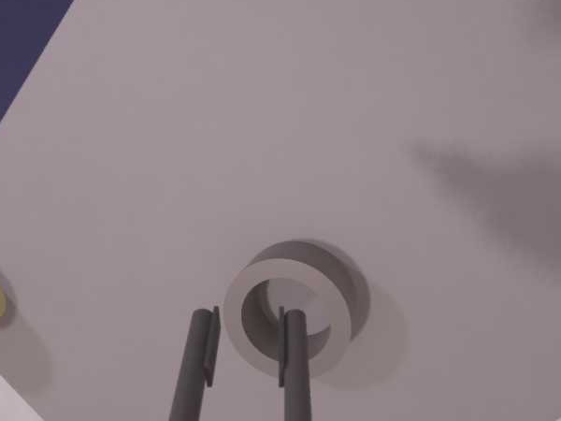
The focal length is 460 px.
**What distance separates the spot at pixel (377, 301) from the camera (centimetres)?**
Around 39.9 centimetres.

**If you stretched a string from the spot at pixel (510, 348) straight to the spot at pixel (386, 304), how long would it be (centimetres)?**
It's about 10.4 centimetres.

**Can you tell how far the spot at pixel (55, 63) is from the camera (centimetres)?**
42.9 centimetres or so.

